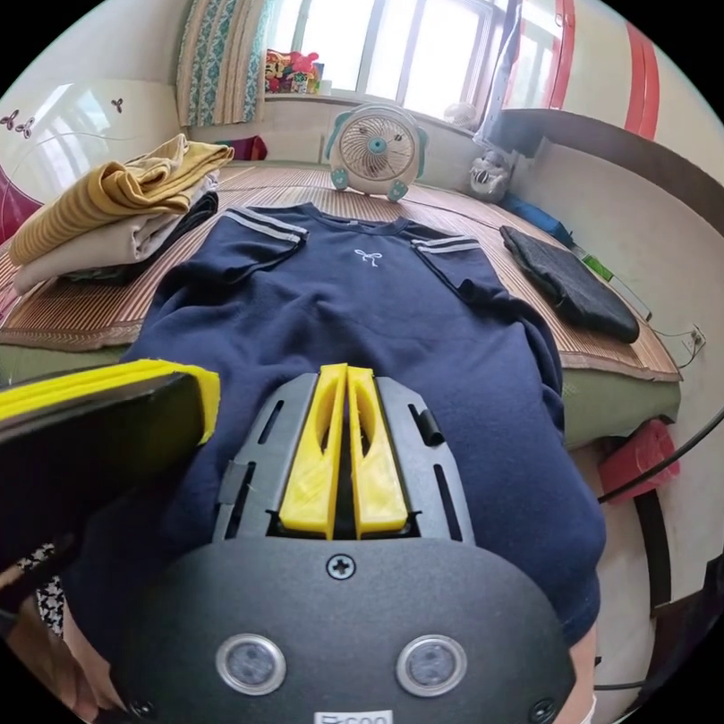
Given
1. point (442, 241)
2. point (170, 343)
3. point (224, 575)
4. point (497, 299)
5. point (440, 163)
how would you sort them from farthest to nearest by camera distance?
point (440, 163) > point (442, 241) > point (497, 299) > point (170, 343) > point (224, 575)

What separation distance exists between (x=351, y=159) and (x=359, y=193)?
0.123 meters

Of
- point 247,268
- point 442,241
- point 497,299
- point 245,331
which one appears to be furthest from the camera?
point 442,241

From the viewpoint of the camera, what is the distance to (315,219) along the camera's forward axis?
445 mm

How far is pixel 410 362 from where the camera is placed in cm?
24.3

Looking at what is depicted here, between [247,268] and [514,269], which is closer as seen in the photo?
[247,268]

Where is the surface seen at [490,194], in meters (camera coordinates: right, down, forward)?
(0.894, -1.159, 1.388)

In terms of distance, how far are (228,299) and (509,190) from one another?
2309 millimetres

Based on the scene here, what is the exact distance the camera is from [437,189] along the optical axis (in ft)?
4.434

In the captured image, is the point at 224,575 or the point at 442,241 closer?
the point at 224,575

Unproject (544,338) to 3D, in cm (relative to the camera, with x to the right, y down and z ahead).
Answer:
(25.3, -3.5, 29.4)

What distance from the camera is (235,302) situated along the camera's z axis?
25.1 centimetres

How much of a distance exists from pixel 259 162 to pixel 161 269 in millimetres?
1520

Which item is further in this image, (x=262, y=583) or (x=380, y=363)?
(x=380, y=363)

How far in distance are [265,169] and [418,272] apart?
123.9cm

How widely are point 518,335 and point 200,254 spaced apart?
405 millimetres

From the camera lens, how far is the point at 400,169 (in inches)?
26.35

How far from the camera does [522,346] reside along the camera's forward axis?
0.815 feet

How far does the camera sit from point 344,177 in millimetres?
682

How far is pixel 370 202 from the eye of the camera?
0.670 m

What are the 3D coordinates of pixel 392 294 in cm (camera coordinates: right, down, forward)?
(4.0, -8.9, 32.2)

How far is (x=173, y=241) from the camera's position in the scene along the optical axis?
33.1cm

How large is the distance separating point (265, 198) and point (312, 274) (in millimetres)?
432
